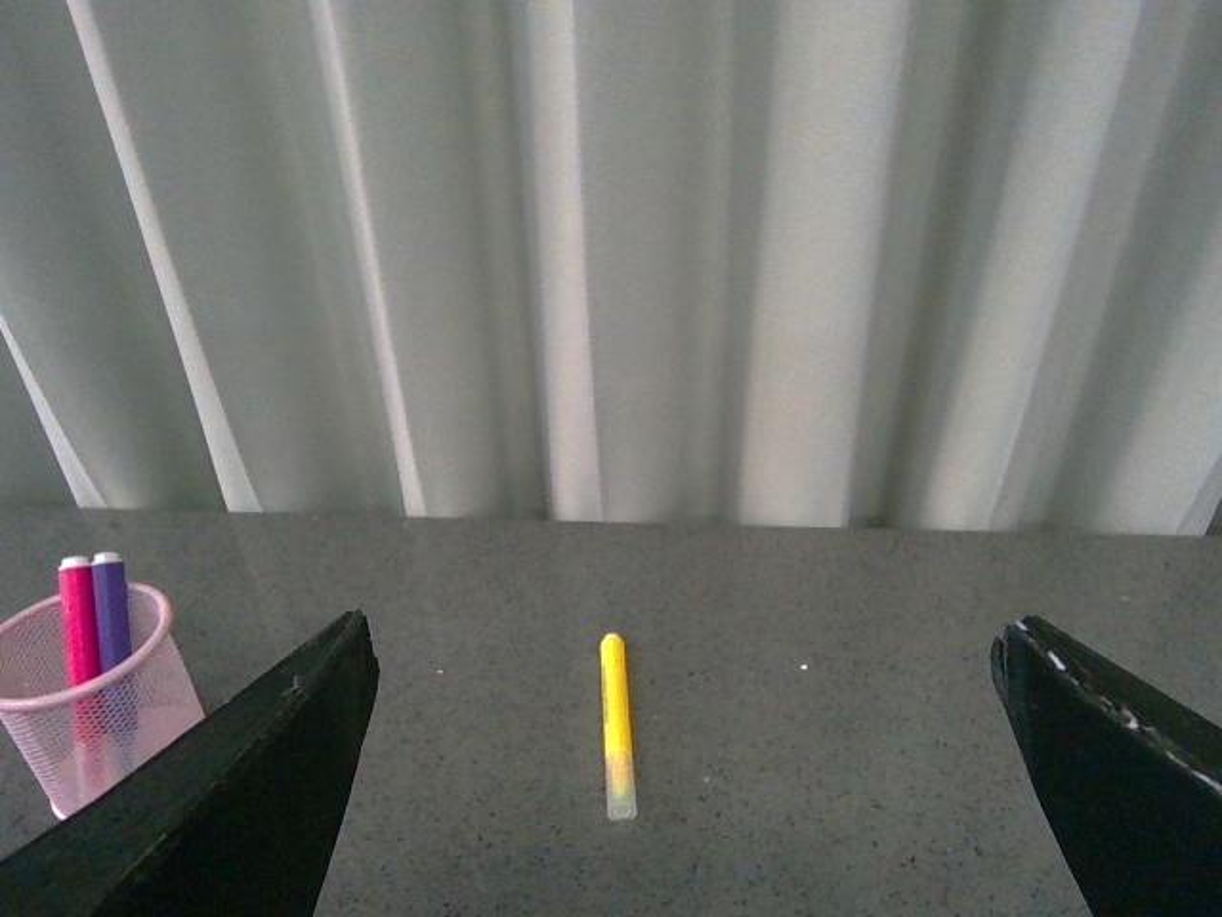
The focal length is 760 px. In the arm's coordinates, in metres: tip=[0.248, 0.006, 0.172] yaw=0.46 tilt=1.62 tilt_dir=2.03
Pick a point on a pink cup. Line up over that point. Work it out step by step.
Pink cup: at (75, 736)
Where the gripper would land: below the picture
Error right in the picture ≈ -0.278 m
Error up in the picture ≈ 0.188 m
Picture right, in the arm's axes = (cos(yaw), sin(yaw)) = (cos(0.46), sin(0.46)) = (0.896, 0.444)
Picture up, in the arm's axes = (-sin(yaw), cos(yaw)) = (-0.444, 0.896)
Move = error right · picture right + error up · picture up = -0.278 · (0.896, 0.444) + 0.188 · (-0.444, 0.896) = (-0.333, 0.045) m
Target = tip + move = (0.248, 0.006) + (-0.333, 0.045) = (-0.085, 0.051) m
Length of the move = √((-0.333)² + 0.045²) = 0.336 m
Lined up already (within 0.02 m)? 0.336 ≥ 0.02, so no
